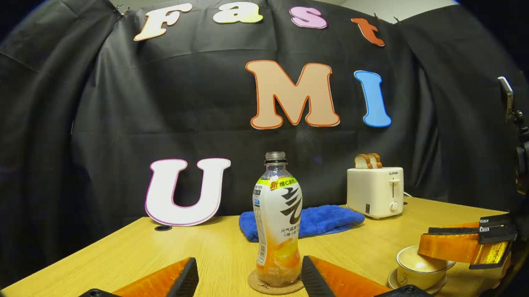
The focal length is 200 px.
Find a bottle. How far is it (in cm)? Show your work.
Location: (278, 226)
Endpoints: (255, 223), (299, 223)
Size in pixels = 299 − 255 = 44 px
Real size ≈ 5.4 cm
Depth = focal length × real size ÷ size in pixels = 200 × 5.4 ÷ 44 = 24.5 cm
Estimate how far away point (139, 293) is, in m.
0.08
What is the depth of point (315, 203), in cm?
75.3
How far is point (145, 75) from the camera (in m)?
0.68
